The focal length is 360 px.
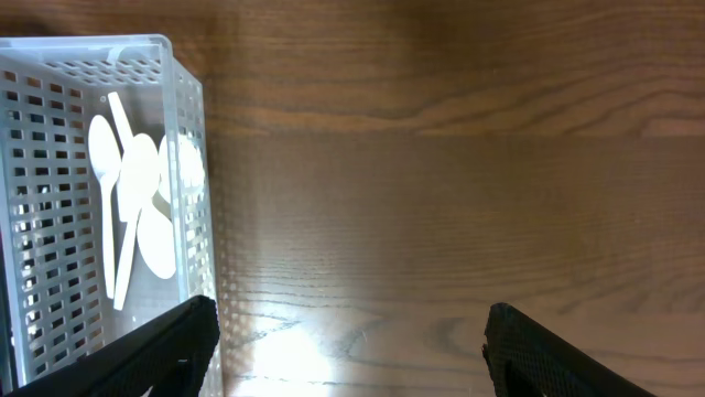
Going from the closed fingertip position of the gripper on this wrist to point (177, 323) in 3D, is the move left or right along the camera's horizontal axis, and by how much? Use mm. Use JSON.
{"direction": "left", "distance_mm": 36}

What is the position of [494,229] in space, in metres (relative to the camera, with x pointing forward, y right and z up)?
(0.351, 0.142, -0.032)

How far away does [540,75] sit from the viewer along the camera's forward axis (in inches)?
13.44

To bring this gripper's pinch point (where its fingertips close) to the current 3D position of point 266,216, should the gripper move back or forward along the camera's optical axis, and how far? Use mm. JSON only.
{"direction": "forward", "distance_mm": 247}

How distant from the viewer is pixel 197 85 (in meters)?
0.32

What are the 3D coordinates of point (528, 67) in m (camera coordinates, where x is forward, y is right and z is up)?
(0.340, 0.171, 0.124)

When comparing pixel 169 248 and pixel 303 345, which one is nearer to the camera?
pixel 169 248

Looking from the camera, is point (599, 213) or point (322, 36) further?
point (599, 213)

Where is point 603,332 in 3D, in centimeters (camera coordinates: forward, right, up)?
(36.3, 26.0, -13.9)

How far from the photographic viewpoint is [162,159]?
12.74 inches

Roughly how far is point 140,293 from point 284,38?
27.8 cm

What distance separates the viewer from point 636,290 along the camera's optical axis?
360 mm

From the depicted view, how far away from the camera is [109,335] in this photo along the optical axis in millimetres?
341

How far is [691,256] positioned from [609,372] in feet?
1.40

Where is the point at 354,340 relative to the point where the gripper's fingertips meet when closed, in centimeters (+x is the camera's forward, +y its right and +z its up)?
(25.9, 0.5, -10.7)

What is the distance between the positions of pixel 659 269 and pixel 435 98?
28.7cm

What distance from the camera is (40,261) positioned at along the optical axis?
269 mm

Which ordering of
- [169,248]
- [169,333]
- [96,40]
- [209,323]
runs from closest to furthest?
[169,333]
[209,323]
[96,40]
[169,248]

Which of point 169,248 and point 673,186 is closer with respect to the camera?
point 169,248

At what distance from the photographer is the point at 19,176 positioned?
0.25 meters

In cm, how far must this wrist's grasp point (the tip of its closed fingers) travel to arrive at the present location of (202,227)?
24.8

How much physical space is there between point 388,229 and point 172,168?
0.20 m

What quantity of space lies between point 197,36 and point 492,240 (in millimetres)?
340

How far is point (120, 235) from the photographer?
331 mm

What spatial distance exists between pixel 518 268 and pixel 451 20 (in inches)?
9.80

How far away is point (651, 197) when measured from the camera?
0.35m

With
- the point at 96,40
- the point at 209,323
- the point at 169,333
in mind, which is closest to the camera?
the point at 169,333
